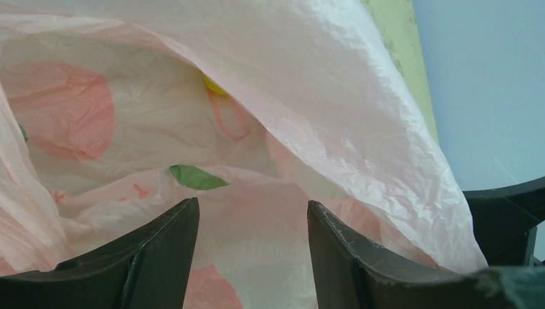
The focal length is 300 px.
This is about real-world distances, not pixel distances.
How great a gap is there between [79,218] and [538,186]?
276mm

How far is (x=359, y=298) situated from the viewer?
6.8 centimetres

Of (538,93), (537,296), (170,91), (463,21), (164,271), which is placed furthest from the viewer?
(463,21)

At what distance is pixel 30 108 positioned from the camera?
180 millimetres

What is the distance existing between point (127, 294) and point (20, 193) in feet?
0.44

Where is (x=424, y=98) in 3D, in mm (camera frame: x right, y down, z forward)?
(276, -101, 555)

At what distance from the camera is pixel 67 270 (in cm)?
6.7

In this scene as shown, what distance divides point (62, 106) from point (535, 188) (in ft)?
0.97

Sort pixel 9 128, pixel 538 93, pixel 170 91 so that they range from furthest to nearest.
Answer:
1. pixel 538 93
2. pixel 170 91
3. pixel 9 128

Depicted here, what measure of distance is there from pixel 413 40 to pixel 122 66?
0.52 meters

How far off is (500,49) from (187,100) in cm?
53.2

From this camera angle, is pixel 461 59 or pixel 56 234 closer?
pixel 56 234

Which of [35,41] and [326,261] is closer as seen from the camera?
[326,261]

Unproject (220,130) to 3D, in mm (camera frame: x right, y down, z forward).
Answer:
(-43, -20, 249)

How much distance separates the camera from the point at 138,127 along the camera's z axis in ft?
0.69

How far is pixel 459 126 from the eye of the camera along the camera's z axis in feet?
1.85

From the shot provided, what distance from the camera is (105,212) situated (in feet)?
0.60

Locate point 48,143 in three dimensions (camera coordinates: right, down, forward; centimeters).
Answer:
(-13.8, -0.7, 18.3)

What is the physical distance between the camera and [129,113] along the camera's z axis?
0.21m

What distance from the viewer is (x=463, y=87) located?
0.55 m

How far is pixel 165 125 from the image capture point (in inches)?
8.77

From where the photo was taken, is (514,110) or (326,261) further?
(514,110)

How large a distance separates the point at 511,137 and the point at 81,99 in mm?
614
